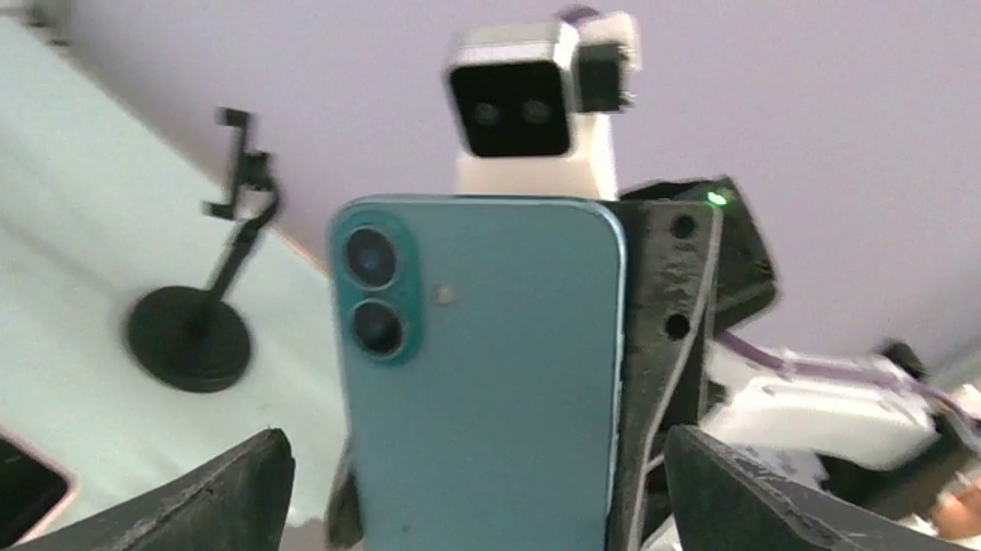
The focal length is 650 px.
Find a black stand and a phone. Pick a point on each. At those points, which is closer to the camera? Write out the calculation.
Black stand: pixel (190, 341), depth ≈ 57.0 cm
Phone: pixel (476, 278), depth ≈ 14.5 cm
Compare the depths: 14.5 < 57.0
Closer to the camera: phone
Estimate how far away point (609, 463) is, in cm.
15.6
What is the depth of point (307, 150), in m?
0.769
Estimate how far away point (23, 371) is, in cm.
48.1
